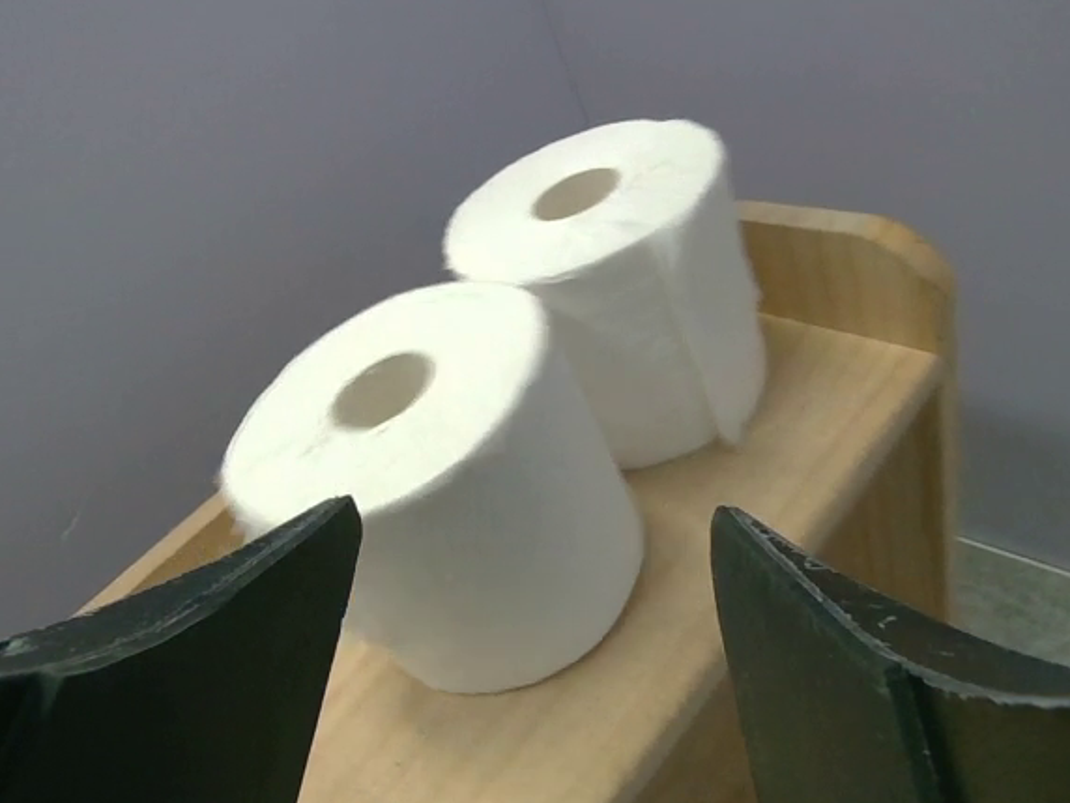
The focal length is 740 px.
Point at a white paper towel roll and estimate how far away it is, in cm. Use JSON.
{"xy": [438, 408], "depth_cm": 20.6}
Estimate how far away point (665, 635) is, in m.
0.25
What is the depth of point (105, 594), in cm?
28.2
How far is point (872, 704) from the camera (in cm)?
7.1
